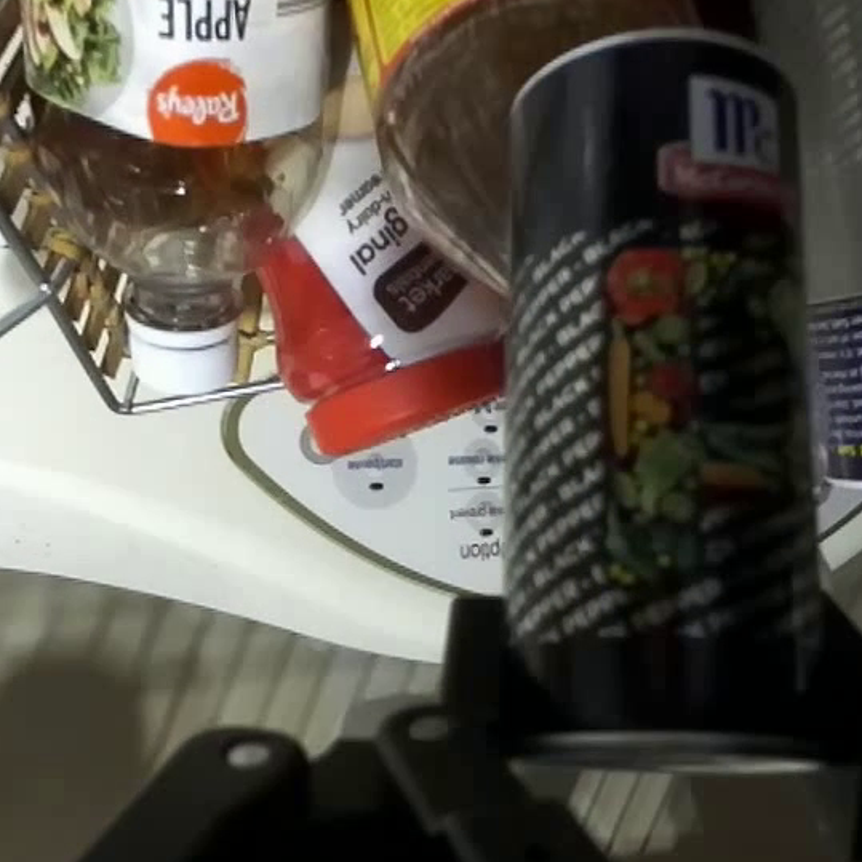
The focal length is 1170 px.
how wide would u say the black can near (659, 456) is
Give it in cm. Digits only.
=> 3.6
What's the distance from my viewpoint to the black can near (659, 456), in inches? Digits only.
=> 5.4
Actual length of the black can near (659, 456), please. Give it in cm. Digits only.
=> 9.2
